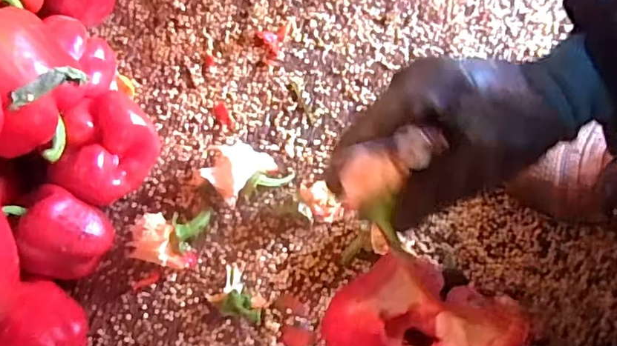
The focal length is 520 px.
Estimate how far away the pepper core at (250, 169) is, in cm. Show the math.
Edge pixels: (196, 178), (292, 176)
Real size ≈ 8.8 cm
Apparent size = sqrt((292 - 196)^2 + (178 - 176)^2) = 96 px
Depth = focal length * real size / apparent size = 520 * 8.8 / 96 = 47.7 cm
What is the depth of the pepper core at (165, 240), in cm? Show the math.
Edge pixels: (132, 227), (208, 227)
Real size ≈ 6.7 cm
Apparent size = 208 - 132 = 76 px
Depth = focal length * real size / apparent size = 520 * 6.7 / 76 = 45.8 cm
